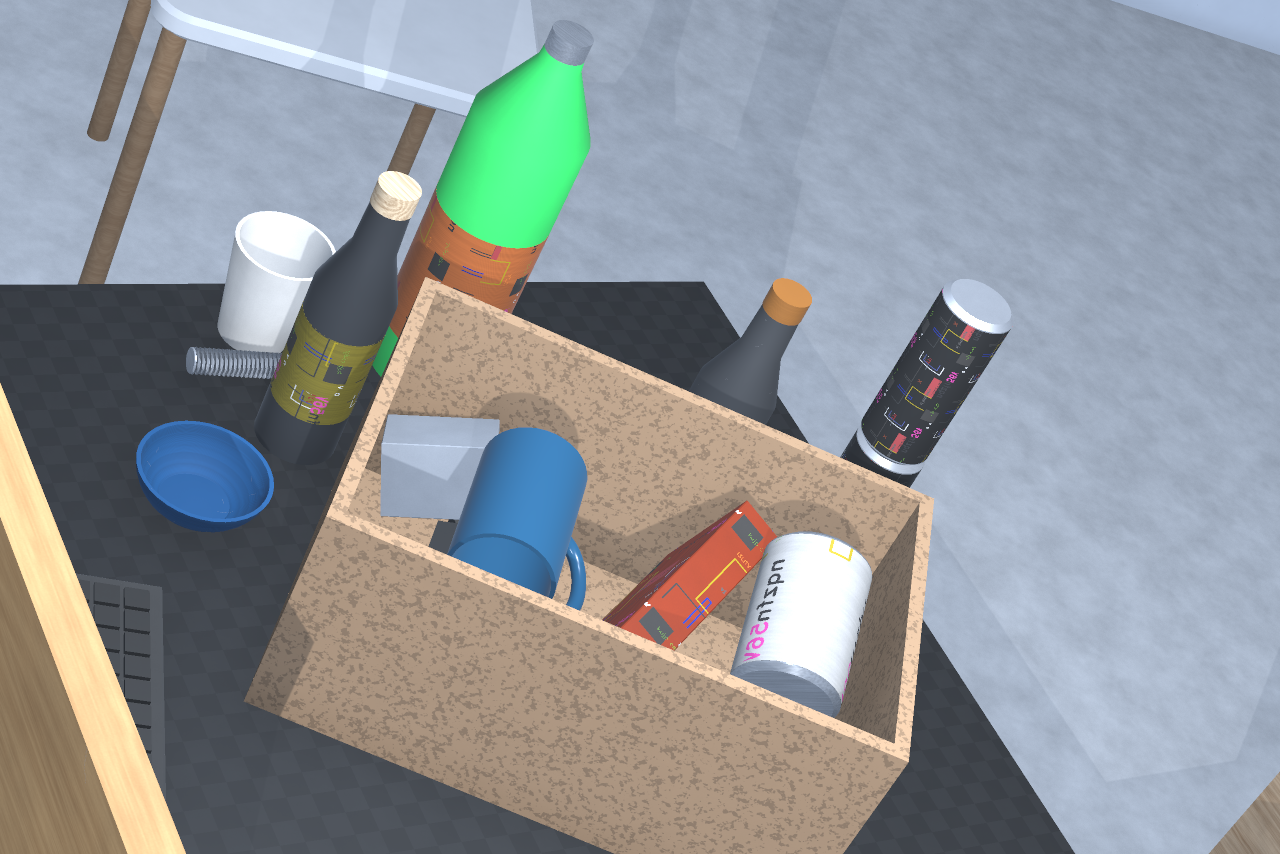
Q: Estimate the true distance between the can @ (936, 371) and the mug @ (526, 511).
(A) 7.9 ft (B) 1.0 ft (C) 4.0 ft (D) 2.0 ft
A: (B) 1.0 ft
Q: How far away does the cup @ (269, 279) sit from the point where this was shot?
(A) 5.6 ft (B) 11.1 ft (C) 7.9 ft
A: (A) 5.6 ft
Q: What depth does the camera see the mug @ (526, 511) at?
(A) 10.1 ft (B) 5.0 ft
A: (B) 5.0 ft
